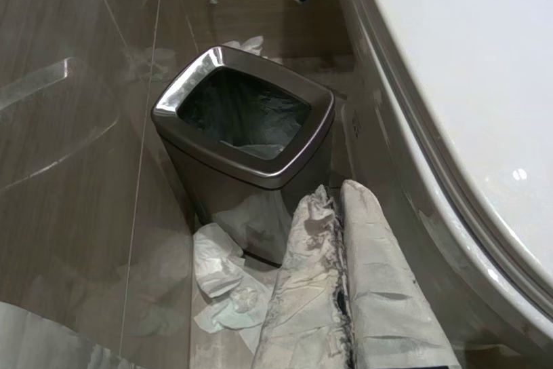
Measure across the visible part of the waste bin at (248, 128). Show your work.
Actual size ≈ 27.1 cm
Edges: (198, 216), (284, 67)
Apparent size = √((284 − 198)² + (216 − 67)²) = 172 px
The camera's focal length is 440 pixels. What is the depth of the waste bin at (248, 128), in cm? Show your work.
Distance from the camera = focal length × actual size ÷ apparent size = 440 × 27.1 ÷ 172 = 69.3 cm
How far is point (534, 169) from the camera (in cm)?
32.8
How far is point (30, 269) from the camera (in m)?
0.341
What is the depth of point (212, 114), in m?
0.639
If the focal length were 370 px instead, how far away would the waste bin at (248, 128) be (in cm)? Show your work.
Distance from the camera = focal length × actual size ÷ apparent size = 370 × 27.1 ÷ 172 = 58.3 cm
